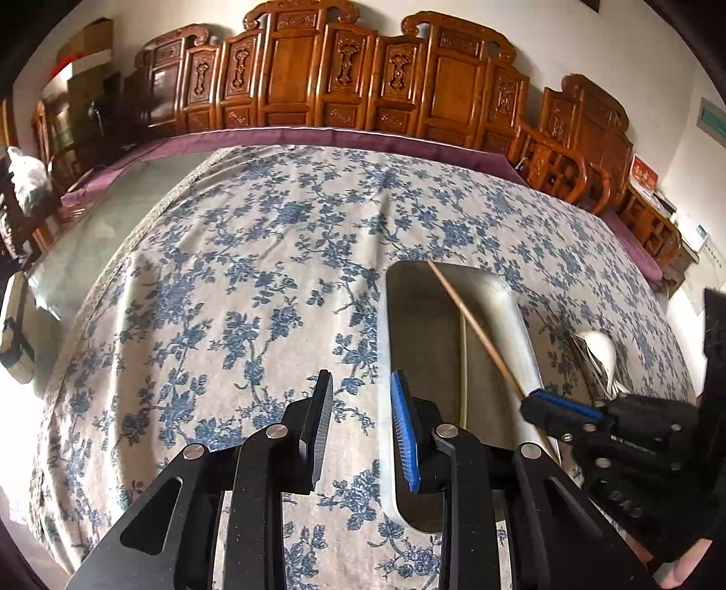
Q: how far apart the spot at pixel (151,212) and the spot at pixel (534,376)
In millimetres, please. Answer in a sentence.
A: The spot at pixel (534,376) lies at a distance from the spot at pixel (151,212) of about 551 millimetres.
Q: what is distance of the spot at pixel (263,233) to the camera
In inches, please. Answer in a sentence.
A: The depth of the spot at pixel (263,233) is 12.8 inches.
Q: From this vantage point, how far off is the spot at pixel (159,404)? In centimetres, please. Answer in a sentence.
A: The spot at pixel (159,404) is at a depth of 18.0 centimetres.
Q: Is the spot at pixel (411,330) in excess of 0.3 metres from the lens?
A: no
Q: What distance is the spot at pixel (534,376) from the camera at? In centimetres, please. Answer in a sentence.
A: Measured from the camera, the spot at pixel (534,376) is 18.2 centimetres away.
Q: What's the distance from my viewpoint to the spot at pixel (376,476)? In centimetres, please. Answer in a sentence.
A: The z-distance from the camera to the spot at pixel (376,476) is 17.4 centimetres.
